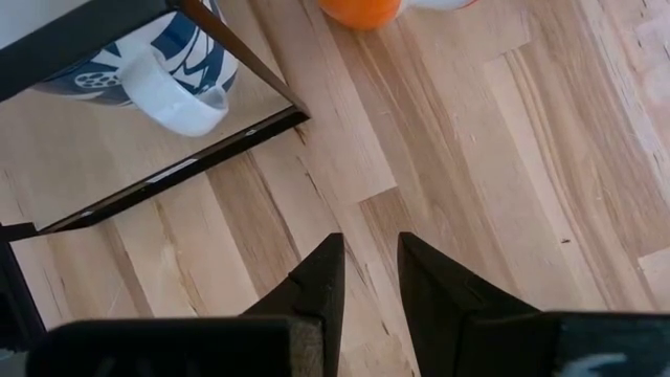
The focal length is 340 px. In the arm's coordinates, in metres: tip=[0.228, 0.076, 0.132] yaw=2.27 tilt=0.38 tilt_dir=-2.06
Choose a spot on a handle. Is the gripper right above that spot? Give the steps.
Handle: at (190, 114)
Where the gripper would land: (385, 213)
Gap right in the image ~ -0.071 m
Gap up in the image ~ 0.047 m
Image right, in the arm's axes = (cos(yaw), sin(yaw)) = (cos(2.27), sin(2.27)) = (-0.644, 0.765)
Image up, in the arm's axes = (-sin(yaw), cos(yaw)) = (-0.765, -0.644)
Move = gap right * image right + gap up * image up = -0.071 * (-0.644, 0.765) + 0.047 * (-0.765, -0.644) = (0.010, -0.085) m
New position = tip + move = (0.228, 0.076) + (0.010, -0.085) = (0.238, -0.009) m
Distance to move = sqrt(0.010**2 + (-0.085)**2) = 0.086 m
Lined up (within 0.02 m)? 0.086 >= 0.02, so no
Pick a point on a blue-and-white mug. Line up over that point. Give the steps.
Blue-and-white mug: at (163, 71)
Where the gripper would land: (385, 213)
Gap right in the image ~ -0.075 m
Gap up in the image ~ 0.060 m
Image right, in the arm's axes = (cos(yaw), sin(yaw)) = (cos(2.27), sin(2.27)) = (-0.644, 0.765)
Image up, in the arm's axes = (-sin(yaw), cos(yaw)) = (-0.765, -0.644)
Move = gap right * image right + gap up * image up = -0.075 * (-0.644, 0.765) + 0.060 * (-0.765, -0.644) = (0.002, -0.096) m
New position = tip + move = (0.228, 0.076) + (0.002, -0.096) = (0.230, -0.020) m
Distance to move = sqrt(0.002**2 + (-0.096)**2) = 0.096 m
Lined up before the move (within 0.02 m)? 0.096 >= 0.02, so no
